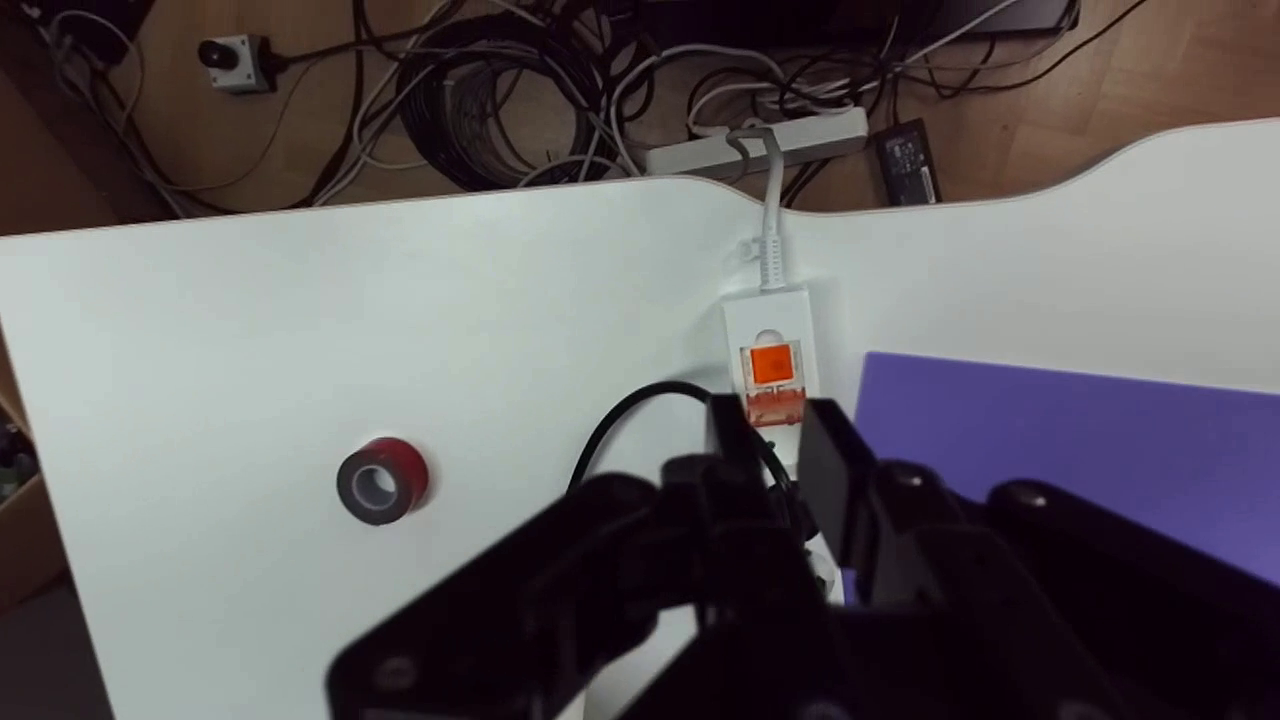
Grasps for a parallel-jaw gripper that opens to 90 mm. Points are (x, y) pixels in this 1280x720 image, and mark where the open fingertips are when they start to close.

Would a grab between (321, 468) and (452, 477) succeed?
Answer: Yes

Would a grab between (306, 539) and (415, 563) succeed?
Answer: No

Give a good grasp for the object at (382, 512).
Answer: [[346, 437], [425, 515]]

